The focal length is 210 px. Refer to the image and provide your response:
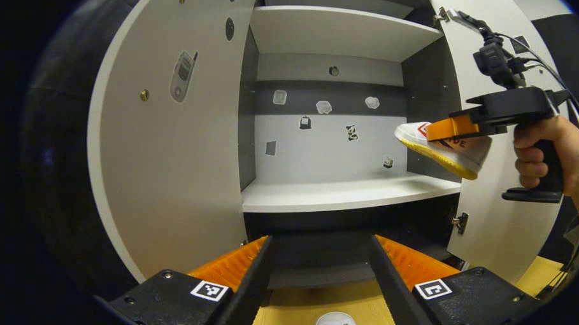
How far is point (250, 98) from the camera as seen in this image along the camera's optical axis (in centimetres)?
49.9

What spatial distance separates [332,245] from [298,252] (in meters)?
0.09

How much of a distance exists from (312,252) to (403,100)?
583 mm

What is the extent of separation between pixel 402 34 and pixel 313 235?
2.225 feet

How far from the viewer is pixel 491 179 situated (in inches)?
9.09

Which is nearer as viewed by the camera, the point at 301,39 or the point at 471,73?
the point at 471,73

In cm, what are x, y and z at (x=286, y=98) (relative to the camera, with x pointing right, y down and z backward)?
(-1.1, -20.9, -55.9)

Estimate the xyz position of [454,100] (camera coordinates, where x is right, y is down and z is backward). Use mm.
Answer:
(370, -156, -328)

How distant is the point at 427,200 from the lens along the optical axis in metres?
0.45

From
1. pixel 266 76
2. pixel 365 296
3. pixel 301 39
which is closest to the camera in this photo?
pixel 365 296

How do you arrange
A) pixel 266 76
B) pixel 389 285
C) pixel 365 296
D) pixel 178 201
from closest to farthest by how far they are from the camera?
pixel 389 285, pixel 178 201, pixel 365 296, pixel 266 76

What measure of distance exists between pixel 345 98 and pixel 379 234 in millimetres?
462

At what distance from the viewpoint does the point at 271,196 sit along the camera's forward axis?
14.90 inches

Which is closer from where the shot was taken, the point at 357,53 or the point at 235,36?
the point at 235,36

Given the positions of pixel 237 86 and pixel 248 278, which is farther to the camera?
pixel 237 86

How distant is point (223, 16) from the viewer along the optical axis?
0.598 feet

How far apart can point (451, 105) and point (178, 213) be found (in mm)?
541

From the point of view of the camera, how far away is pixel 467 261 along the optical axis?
25.4cm

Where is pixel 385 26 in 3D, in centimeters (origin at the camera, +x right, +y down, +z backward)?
(22.4, -38.6, -35.5)

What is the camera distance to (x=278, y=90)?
55.5cm

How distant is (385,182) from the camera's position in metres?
0.46

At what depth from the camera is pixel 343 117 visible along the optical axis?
0.57 metres

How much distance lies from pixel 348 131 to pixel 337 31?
33.0 cm
